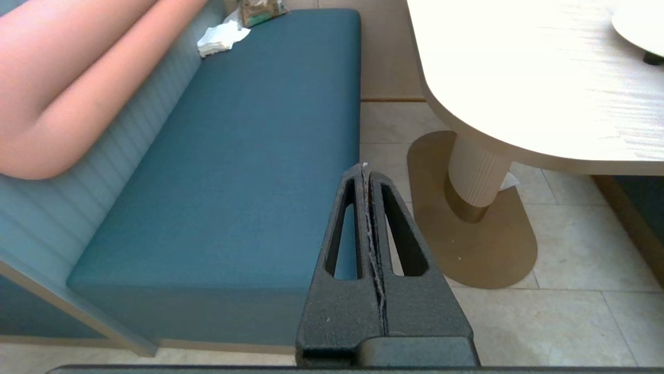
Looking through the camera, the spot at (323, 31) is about 115.0 centimeters away.
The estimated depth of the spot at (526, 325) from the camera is 95.1 centimeters.
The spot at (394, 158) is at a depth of 140.2 centimeters.
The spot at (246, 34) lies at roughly 116.1 centimeters from the camera.
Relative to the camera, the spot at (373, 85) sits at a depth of 161.9 centimeters.
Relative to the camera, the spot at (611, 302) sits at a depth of 98.3 centimeters.
